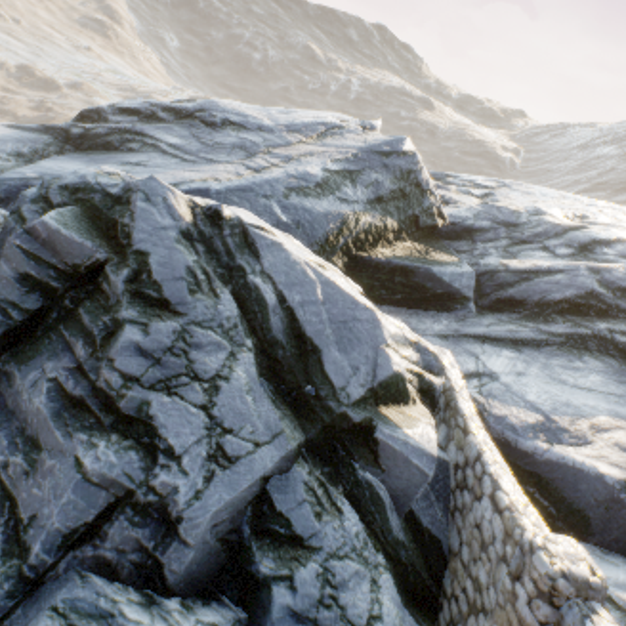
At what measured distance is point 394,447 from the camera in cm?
855

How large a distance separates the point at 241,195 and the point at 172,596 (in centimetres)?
718

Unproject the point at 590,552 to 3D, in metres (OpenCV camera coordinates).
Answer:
(4.41, 3.68, 9.97)

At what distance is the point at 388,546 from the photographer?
8.65m

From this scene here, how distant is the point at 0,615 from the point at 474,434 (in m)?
5.97

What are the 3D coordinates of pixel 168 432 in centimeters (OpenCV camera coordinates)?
(-157, 127, 749)

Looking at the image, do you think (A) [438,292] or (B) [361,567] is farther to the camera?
(A) [438,292]

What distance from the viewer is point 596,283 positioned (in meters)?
15.2

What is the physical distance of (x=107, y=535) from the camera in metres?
7.35

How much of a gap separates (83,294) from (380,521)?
16.7ft

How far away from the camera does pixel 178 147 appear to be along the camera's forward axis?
50.3 ft

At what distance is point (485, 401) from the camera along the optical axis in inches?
457

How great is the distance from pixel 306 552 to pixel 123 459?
240 cm

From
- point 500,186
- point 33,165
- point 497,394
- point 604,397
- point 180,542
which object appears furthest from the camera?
point 500,186

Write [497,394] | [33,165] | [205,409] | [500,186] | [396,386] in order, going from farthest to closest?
1. [500,186]
2. [33,165]
3. [497,394]
4. [396,386]
5. [205,409]

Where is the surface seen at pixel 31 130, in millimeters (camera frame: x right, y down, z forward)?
(-8748, -5844, 19572)

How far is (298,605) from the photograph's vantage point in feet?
24.6

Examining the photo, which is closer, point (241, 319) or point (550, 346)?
point (241, 319)

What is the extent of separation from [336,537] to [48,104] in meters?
68.3

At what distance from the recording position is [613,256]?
16576mm

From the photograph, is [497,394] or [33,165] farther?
[33,165]

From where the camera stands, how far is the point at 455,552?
864cm

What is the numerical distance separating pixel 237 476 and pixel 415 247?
9846 mm
